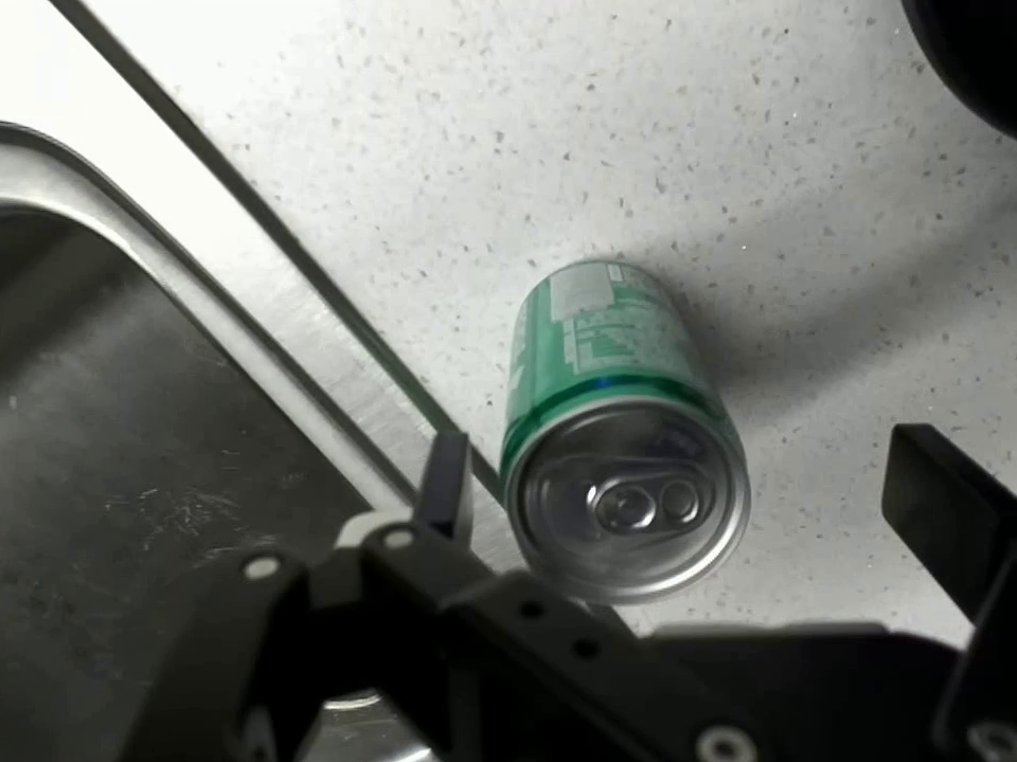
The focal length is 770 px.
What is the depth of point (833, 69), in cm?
22.7
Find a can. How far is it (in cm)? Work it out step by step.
Position in the image: (623, 467)
Endpoints: (500, 471), (718, 394)
Span in pixels = √((718 − 500)² + (471 − 394)²) = 231 px
True span ≈ 5.2 cm
Depth = focal length × true span ÷ span in pixels = 770 × 5.2 ÷ 231 = 17.3 cm
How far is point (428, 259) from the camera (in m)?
0.256
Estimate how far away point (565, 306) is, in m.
0.214
